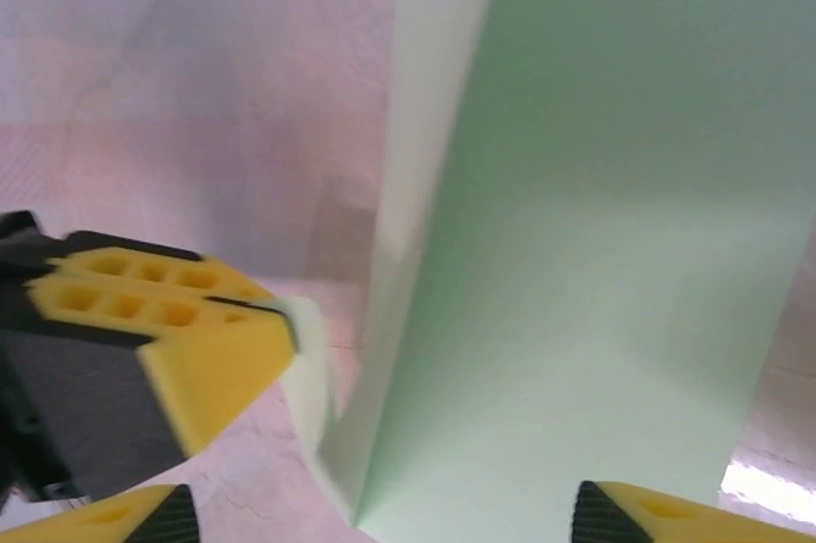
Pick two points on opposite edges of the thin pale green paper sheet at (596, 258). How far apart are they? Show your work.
True size ≈ 7.6 cm
Opposite edges: (440, 187), (770, 337)
Size in pixels = √((770 - 440)² + (337 - 187)²) = 362 px
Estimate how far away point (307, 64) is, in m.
0.166
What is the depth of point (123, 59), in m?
0.256
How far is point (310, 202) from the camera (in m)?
0.181
